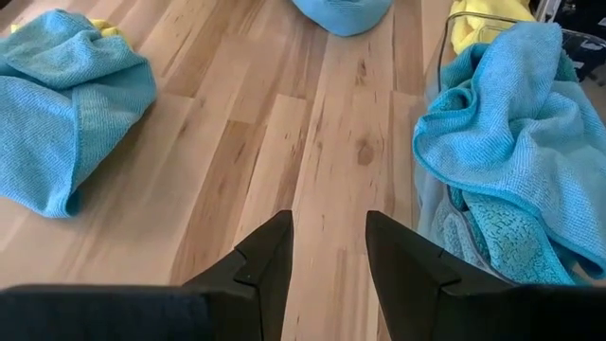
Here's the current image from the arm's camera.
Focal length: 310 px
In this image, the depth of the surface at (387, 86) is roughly 38.2 cm.
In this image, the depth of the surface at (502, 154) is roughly 21.8 cm.
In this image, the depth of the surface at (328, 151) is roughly 32.7 cm.
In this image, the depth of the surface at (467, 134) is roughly 22.7 cm.
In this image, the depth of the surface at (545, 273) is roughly 20.8 cm.
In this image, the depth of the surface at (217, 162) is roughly 30.7 cm.
